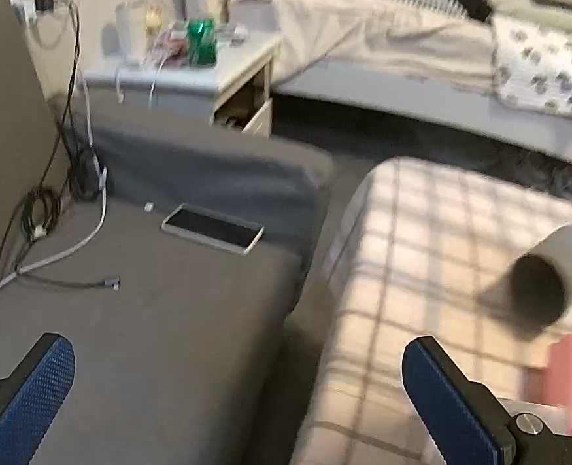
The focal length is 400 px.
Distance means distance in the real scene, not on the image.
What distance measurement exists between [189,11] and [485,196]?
1177 millimetres

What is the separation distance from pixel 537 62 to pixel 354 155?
0.772m

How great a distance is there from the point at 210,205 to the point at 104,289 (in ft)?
0.777

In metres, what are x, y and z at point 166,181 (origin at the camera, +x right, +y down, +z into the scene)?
(-0.211, -0.091, 0.688)

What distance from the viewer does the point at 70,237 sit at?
2.075 feet

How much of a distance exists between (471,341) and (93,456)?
41.8 cm

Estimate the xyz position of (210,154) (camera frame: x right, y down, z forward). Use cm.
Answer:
(-12.3, -12.8, 64.1)

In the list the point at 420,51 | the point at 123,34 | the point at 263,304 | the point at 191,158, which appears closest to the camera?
the point at 263,304

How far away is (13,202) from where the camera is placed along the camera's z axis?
55.7 cm

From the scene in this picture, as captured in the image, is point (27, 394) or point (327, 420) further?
point (327, 420)

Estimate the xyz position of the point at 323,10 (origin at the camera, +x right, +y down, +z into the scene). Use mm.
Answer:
(135, -696, 1131)

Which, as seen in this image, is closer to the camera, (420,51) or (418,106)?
(420,51)

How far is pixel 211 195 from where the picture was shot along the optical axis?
0.683 m

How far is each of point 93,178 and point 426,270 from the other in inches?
23.88

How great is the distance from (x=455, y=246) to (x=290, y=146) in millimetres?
351

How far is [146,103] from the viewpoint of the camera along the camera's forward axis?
2.716 ft

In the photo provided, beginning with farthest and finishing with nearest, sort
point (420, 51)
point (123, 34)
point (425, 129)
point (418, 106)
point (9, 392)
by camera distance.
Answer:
point (425, 129)
point (418, 106)
point (420, 51)
point (123, 34)
point (9, 392)

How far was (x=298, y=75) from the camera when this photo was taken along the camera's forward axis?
1.265m

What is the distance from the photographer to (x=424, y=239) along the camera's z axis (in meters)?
0.402

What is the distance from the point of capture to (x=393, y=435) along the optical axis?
0.245 meters

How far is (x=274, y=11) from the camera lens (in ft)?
3.793

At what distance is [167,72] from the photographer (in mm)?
820

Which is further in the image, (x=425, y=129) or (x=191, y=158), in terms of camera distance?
(x=425, y=129)
